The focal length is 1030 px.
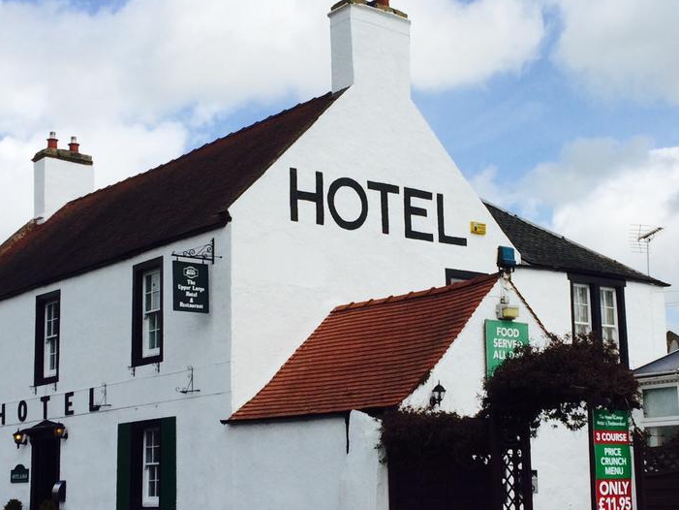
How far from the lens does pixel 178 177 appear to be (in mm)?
23872

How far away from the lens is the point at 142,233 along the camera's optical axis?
833 inches

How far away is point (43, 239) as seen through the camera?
27.7 metres

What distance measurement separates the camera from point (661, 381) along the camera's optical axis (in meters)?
17.4

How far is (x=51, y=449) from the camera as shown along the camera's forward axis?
23015 mm

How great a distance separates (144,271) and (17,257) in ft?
28.2

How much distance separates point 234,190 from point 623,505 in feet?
32.7

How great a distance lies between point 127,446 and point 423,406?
773cm

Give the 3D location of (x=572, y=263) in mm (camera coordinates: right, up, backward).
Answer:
(5483, -190, -23906)

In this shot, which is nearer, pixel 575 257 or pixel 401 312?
pixel 401 312

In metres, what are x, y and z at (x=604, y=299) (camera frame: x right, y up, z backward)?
(6.39, -1.06, -24.42)

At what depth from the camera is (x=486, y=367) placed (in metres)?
15.5

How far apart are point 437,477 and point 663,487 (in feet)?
9.37

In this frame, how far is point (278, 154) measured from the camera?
1917cm

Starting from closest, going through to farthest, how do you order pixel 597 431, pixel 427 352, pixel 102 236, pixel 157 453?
pixel 597 431 < pixel 427 352 < pixel 157 453 < pixel 102 236

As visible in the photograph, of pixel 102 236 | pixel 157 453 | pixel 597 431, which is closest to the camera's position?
pixel 597 431

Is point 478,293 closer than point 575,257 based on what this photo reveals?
Yes

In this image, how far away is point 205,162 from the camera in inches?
925

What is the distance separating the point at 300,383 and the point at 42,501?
338 inches

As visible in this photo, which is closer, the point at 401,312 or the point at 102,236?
the point at 401,312

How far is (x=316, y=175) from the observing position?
19.7m

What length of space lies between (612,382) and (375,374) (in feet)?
16.8

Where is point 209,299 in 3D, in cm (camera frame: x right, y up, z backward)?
(-231, -79, -1841)
